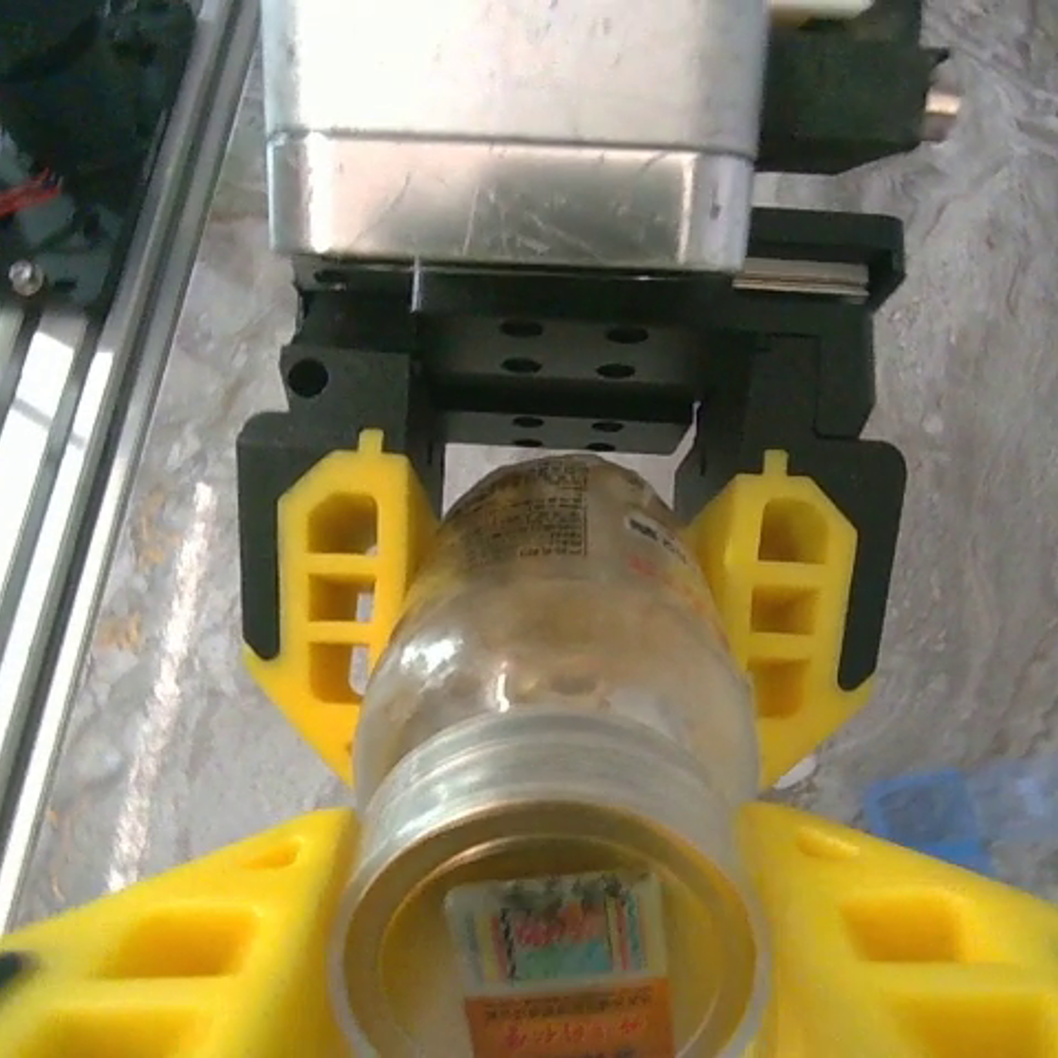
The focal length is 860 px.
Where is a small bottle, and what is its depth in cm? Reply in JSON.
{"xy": [556, 750], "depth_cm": 8.9}
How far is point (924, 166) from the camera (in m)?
0.469
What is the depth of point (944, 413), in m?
0.415
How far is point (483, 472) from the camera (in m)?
0.385
